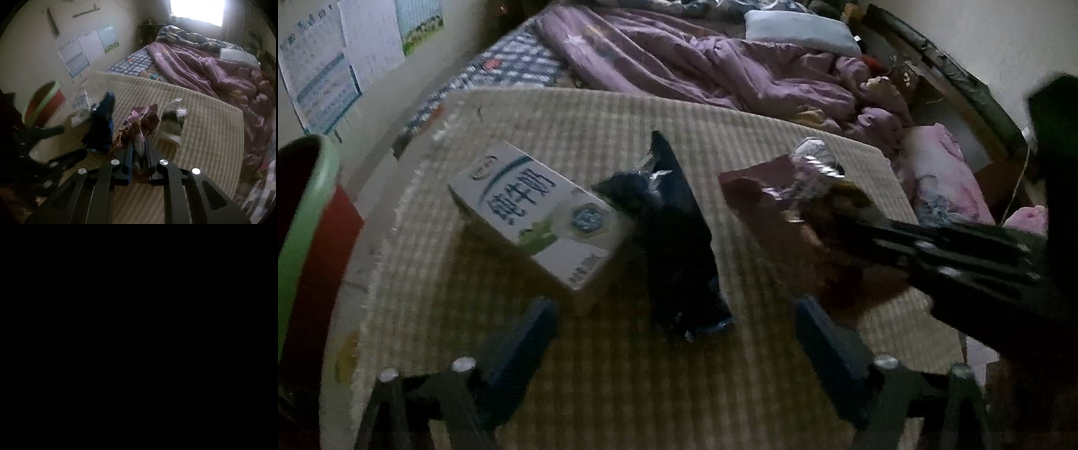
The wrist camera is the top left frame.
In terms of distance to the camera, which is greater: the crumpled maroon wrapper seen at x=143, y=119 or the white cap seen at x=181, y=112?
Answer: the white cap
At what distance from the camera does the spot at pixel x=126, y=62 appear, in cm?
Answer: 105.3 centimeters
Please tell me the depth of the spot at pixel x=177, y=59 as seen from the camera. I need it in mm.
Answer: 884 millimeters
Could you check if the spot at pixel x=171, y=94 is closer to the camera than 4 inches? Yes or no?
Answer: no
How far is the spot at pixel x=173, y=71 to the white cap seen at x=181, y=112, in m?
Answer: 0.784 meters
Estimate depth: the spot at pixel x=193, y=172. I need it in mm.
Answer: 62 millimeters
